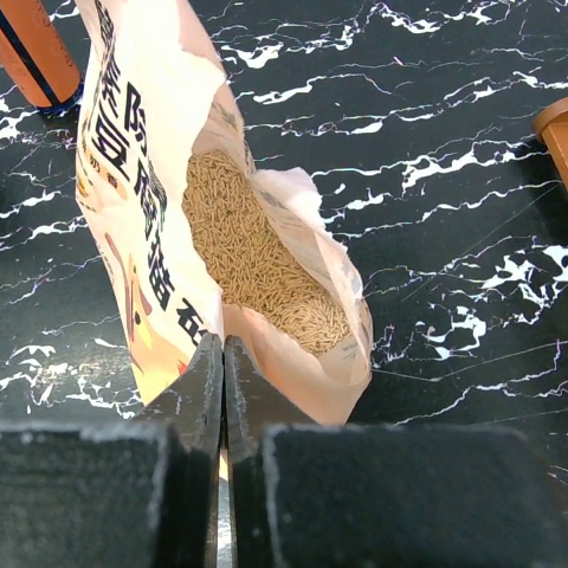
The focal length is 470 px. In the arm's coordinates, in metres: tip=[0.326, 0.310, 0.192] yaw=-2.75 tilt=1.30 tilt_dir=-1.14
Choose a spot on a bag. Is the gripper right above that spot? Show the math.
Bag: at (172, 302)
Going straight down, the gripper lands at: (259, 427)
Error right in the image ≈ -0.020 m
Error up in the image ≈ 0.020 m
Image right, in the arm's axes = (cos(yaw), sin(yaw)) = (cos(-2.75), sin(-2.75)) = (-0.924, -0.382)
Image up, in the arm's axes = (-sin(yaw), cos(yaw)) = (0.382, -0.924)
Move = error right × image right + error up × image up = -0.020 × (-0.924, -0.382) + 0.020 × (0.382, -0.924) = (0.026, -0.011) m
Target = tip + move = (0.326, 0.310) + (0.026, -0.011) = (0.352, 0.299) m
Distance to move = √(0.026² + (-0.011)²) = 0.028 m
Lined up (within 0.02 m)? 0.028 ≥ 0.02, so no
